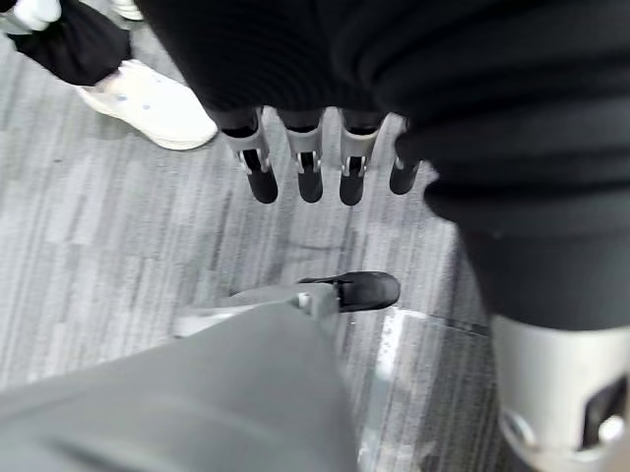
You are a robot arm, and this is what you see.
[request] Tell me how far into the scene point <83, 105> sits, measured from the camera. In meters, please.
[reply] Approximately 0.605 meters.
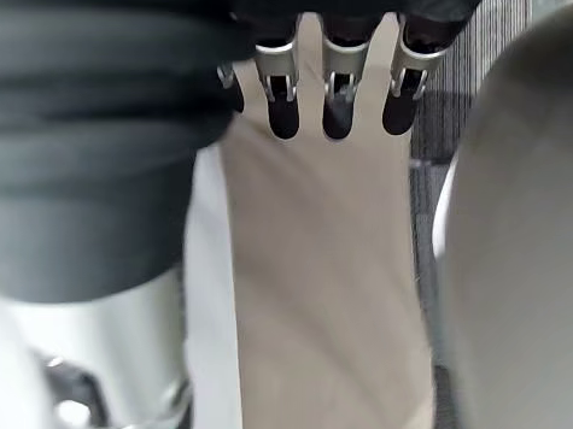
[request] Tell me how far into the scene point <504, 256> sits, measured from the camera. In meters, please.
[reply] Approximately 0.188 meters.
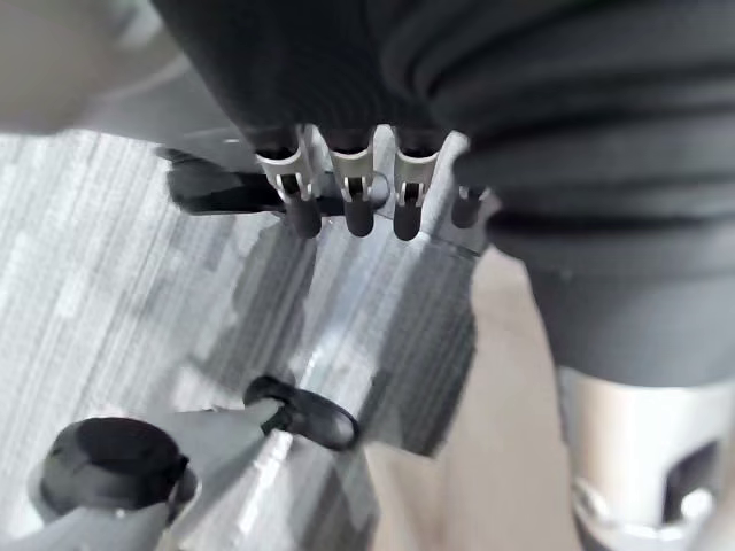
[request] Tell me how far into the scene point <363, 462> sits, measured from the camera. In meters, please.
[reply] Approximately 0.610 meters.
